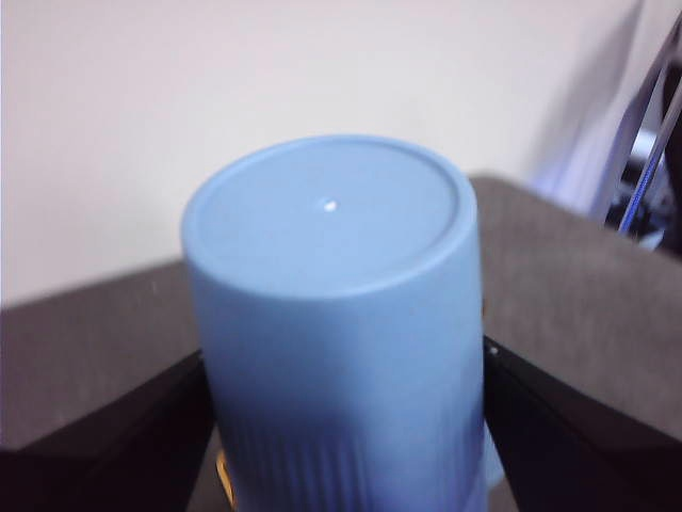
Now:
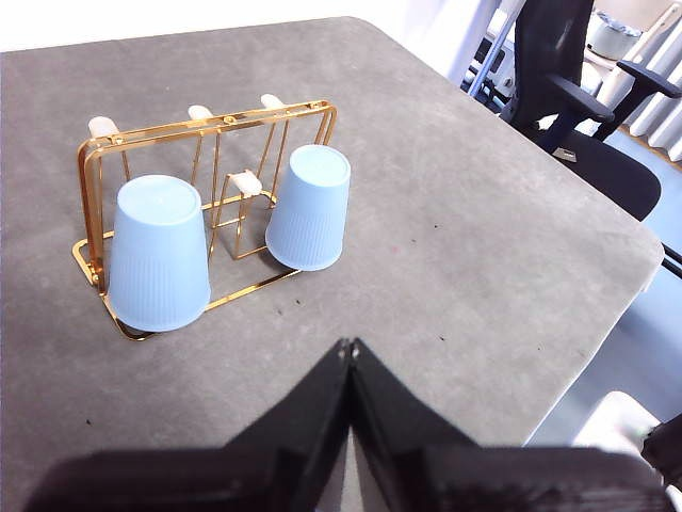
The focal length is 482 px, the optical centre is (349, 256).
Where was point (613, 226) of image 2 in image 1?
out of view
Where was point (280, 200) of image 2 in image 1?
hidden
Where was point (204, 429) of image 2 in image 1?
out of view
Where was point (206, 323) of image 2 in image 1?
out of view
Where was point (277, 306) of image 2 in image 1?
out of view
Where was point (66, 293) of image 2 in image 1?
out of view
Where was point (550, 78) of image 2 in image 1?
out of view
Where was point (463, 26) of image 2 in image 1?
[602, 159]
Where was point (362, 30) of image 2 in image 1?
[494, 185]
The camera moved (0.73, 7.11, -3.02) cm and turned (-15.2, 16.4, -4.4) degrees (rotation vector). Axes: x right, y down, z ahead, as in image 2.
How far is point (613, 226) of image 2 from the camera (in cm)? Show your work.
Same point in image 1: out of view, so can't triangulate
Depth by eye: about 80.6 cm
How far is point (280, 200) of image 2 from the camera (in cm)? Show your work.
Same point in image 1: hidden, so can't triangulate
Depth by eye: about 46.0 cm
